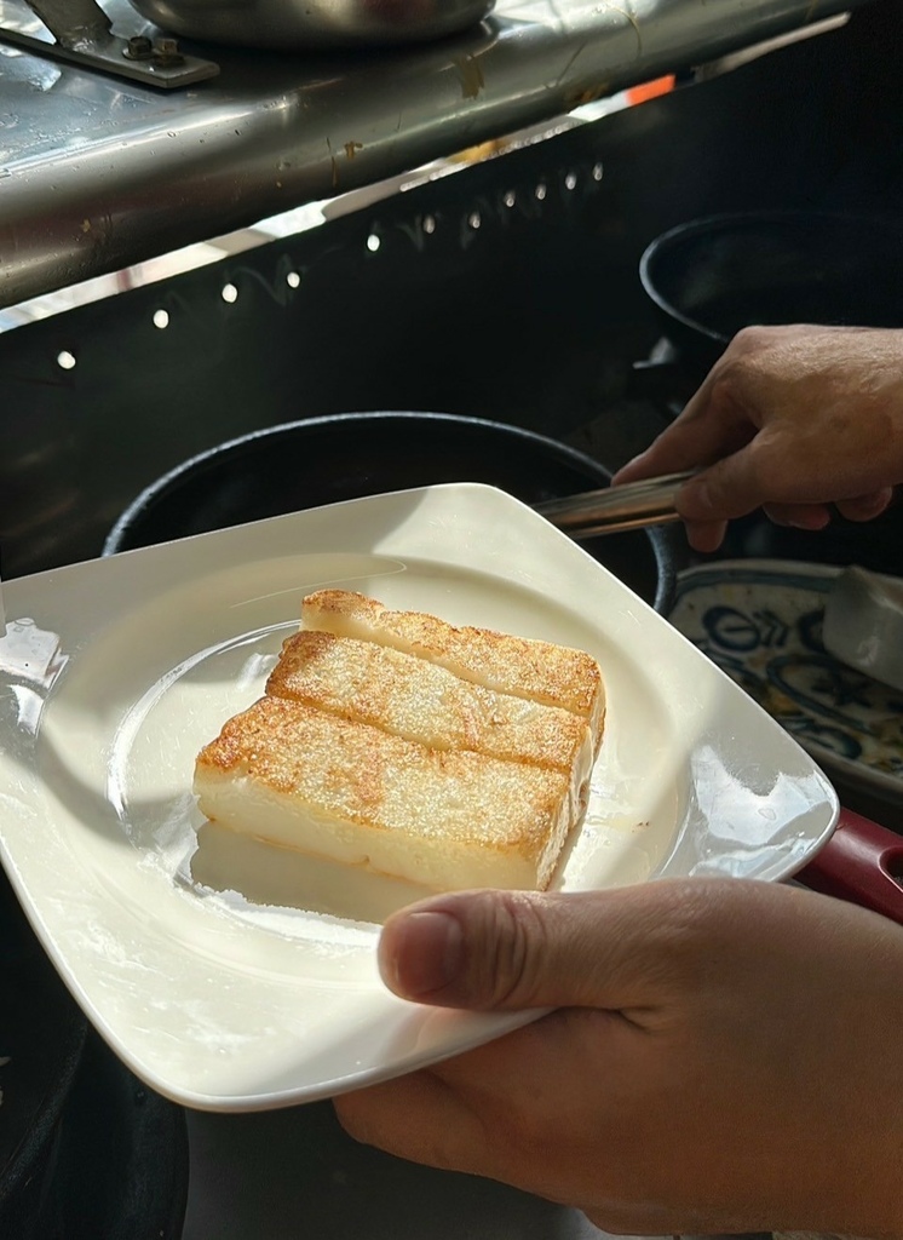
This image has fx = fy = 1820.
The black frying pan at (381, 468) — depth?
Answer:
0.883 meters
